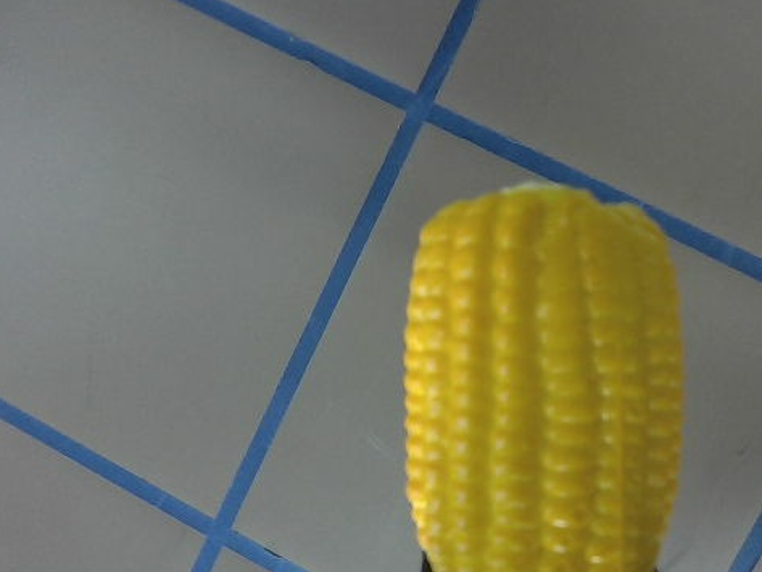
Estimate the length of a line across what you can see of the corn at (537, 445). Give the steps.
True size ≈ 4.9 cm
Opposite edges: (408, 445), (677, 445)
Apparent size = 677 - 408 = 269 px
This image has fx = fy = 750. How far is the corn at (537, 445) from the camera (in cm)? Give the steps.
Distance = focal length × true size / apparent size = 750 × 4.9 / 269 = 13.7 cm
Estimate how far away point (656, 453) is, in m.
0.134
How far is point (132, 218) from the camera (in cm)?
38.1
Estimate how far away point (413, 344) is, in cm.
14.0
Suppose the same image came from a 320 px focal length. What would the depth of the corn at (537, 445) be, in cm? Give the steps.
Distance = focal length × true size / apparent size = 320 × 4.9 / 269 = 5.8 cm
